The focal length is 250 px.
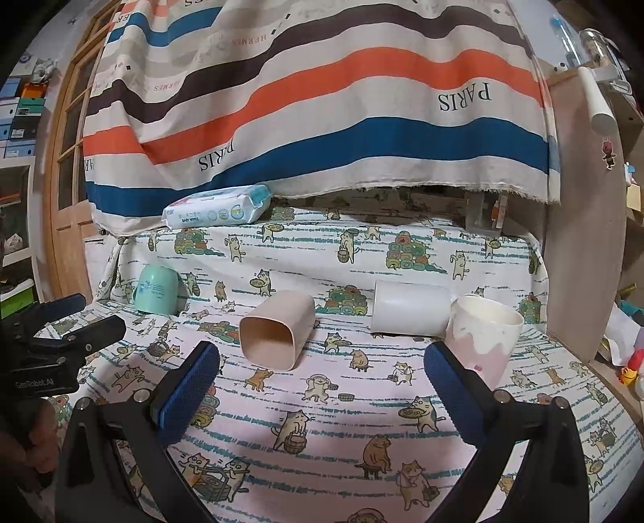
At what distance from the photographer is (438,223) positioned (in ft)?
1.425

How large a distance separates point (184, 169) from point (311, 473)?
0.575m

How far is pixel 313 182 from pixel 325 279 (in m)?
0.176

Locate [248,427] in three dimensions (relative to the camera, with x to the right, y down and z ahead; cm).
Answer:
(-6.5, 13.8, 18.1)

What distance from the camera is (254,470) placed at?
0.137 meters

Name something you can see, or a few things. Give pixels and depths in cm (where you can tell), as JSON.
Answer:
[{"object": "upright pink cup", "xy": [483, 338], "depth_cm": 18.5}, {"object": "cloth", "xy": [322, 101], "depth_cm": 35.1}, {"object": "beige cup", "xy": [278, 330]}]

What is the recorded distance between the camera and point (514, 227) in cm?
38.3

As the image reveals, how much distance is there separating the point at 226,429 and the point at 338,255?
0.293 meters

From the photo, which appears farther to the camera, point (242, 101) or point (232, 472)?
point (242, 101)

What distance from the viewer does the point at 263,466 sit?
5.57 inches

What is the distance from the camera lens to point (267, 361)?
0.279m

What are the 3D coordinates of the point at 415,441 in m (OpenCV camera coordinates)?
(0.079, 0.144, 0.161)

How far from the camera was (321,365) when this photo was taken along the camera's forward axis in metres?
0.279

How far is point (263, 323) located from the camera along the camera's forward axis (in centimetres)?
30.6

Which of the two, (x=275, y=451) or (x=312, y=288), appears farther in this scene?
(x=312, y=288)

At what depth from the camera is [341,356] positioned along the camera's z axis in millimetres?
297

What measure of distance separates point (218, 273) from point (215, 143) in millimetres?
286

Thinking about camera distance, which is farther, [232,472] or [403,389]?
[403,389]
